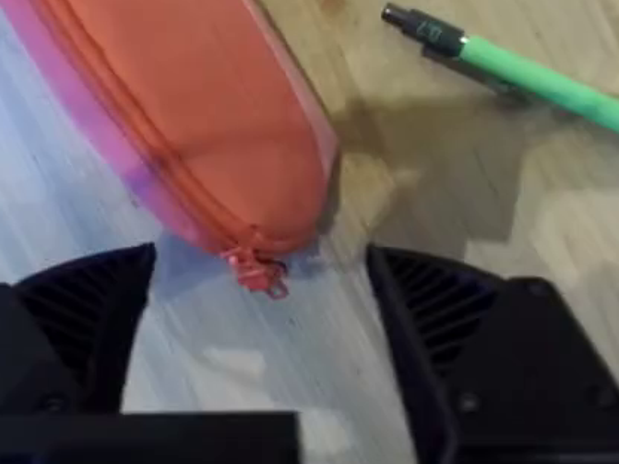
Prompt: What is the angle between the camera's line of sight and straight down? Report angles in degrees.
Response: 17°

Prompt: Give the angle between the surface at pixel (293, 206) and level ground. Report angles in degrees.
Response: 61°

